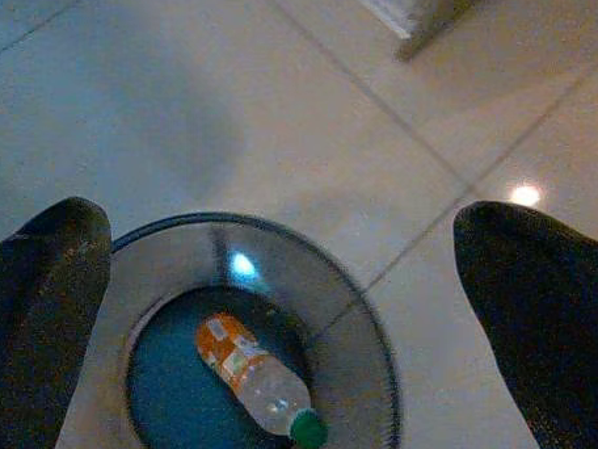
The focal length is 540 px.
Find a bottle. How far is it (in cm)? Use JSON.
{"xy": [272, 393], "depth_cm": 49.1}
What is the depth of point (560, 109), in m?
0.79
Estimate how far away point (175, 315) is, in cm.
62.5
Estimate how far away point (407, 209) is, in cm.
71.3
